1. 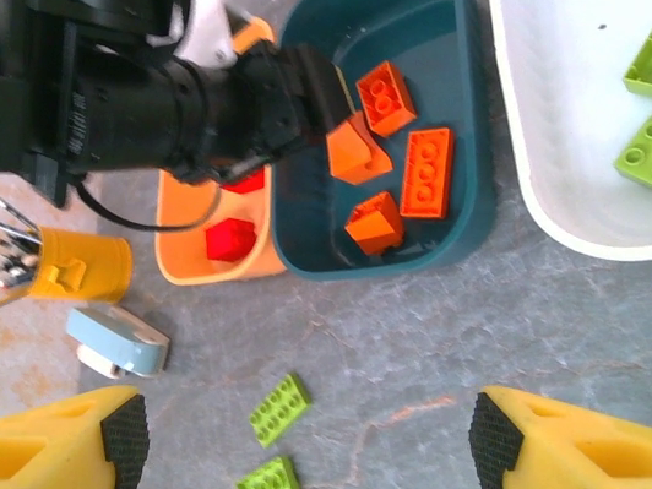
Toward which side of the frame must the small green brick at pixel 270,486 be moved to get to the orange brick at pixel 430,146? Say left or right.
right
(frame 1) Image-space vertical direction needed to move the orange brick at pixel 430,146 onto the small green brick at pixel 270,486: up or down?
down
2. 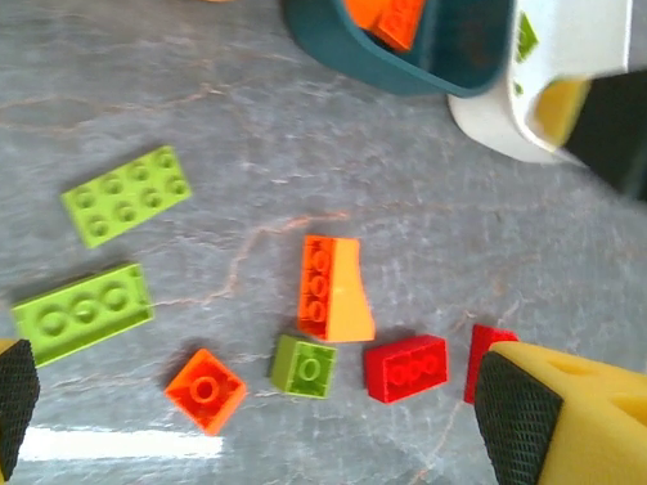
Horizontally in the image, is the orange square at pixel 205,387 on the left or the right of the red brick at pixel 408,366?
left
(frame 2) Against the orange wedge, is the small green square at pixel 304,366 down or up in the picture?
down
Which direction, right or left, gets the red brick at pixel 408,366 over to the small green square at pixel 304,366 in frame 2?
left
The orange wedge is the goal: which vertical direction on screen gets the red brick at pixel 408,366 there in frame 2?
up
